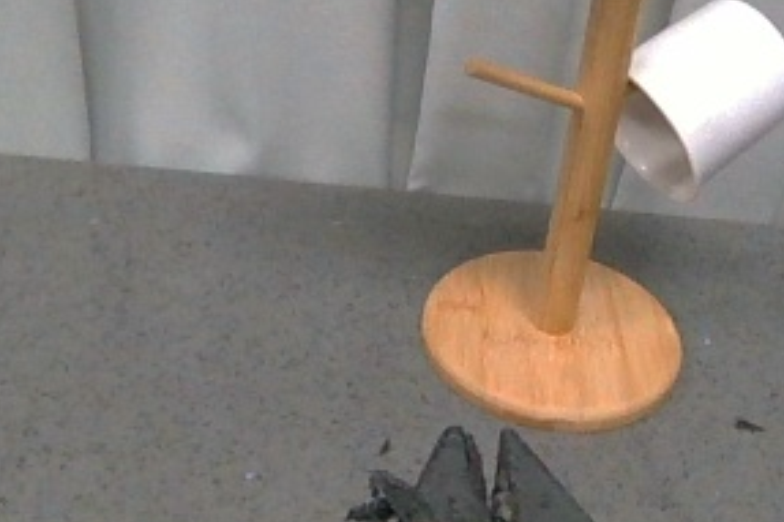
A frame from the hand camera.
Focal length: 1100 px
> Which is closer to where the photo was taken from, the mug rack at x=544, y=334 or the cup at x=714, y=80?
The cup, by the look of it.
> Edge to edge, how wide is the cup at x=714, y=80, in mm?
It's about 63 millimeters across.
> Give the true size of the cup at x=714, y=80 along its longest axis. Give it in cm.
close to 9.3 centimeters
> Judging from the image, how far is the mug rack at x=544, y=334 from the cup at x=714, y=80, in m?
That's roughly 0.152 meters.
